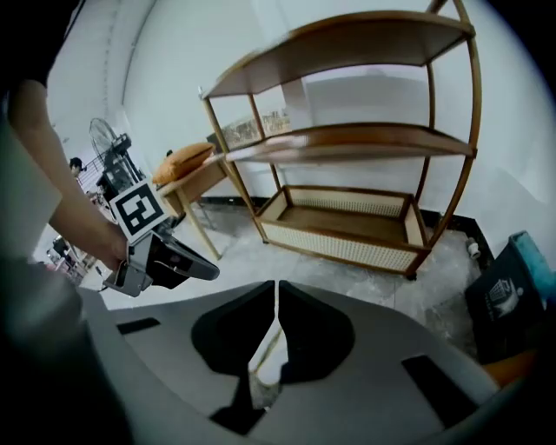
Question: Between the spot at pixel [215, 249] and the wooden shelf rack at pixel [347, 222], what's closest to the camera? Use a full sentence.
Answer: Measured from the camera, the closer of the spot at pixel [215, 249] and the wooden shelf rack at pixel [347, 222] is the wooden shelf rack at pixel [347, 222].

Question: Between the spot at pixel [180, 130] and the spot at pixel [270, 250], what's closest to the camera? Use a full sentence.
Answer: Measured from the camera, the closer of the spot at pixel [180, 130] and the spot at pixel [270, 250] is the spot at pixel [270, 250].

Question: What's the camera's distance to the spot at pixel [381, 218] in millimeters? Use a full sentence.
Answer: Along the camera's viewing axis, the spot at pixel [381, 218] is 525 mm out.

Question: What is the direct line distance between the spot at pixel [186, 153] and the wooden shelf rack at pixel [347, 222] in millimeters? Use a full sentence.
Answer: A string stretched from the spot at pixel [186, 153] to the wooden shelf rack at pixel [347, 222] would measure 813 mm.

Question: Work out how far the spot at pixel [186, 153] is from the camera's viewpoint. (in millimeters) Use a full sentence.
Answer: Relative to the camera, the spot at pixel [186, 153] sits at a depth of 486 mm.

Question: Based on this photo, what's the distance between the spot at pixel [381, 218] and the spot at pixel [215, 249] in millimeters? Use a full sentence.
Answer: A string stretched from the spot at pixel [381, 218] to the spot at pixel [215, 249] would measure 867 mm.

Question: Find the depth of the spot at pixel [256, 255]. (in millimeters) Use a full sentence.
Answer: Looking through the camera, the spot at pixel [256, 255] is about 649 mm away.

